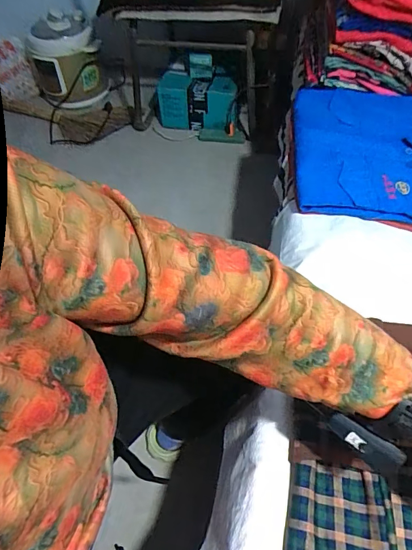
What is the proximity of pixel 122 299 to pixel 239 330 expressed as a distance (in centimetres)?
9.8

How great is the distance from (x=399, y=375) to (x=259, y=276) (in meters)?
0.136

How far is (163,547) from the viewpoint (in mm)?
749

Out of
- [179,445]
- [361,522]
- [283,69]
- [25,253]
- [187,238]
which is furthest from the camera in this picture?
[283,69]

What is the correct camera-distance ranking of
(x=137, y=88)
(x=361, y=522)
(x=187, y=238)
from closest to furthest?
1. (x=187, y=238)
2. (x=361, y=522)
3. (x=137, y=88)

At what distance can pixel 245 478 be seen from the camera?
1.421 feet

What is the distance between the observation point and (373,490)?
40.7 centimetres

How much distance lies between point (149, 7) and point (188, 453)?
3.900ft

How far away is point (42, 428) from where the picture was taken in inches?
9.41

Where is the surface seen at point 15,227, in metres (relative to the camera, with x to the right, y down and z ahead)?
(-0.096, -0.024, 0.195)

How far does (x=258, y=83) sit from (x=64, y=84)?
2.466 ft

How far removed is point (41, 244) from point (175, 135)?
135.4 cm

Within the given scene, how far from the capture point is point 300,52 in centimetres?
100.4

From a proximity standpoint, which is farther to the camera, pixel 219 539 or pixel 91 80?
pixel 91 80

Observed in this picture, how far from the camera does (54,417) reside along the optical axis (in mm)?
241

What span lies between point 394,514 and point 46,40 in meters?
1.737

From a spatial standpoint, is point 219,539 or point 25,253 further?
point 219,539

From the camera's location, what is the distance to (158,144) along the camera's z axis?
1467 mm

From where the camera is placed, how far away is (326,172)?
656mm

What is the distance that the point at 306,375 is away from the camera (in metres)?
0.316

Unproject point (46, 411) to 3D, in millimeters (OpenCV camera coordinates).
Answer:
(-96, 82, 235)

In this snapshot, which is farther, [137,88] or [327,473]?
[137,88]

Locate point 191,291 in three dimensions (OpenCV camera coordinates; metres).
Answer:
(-0.010, 0.011, 0.268)
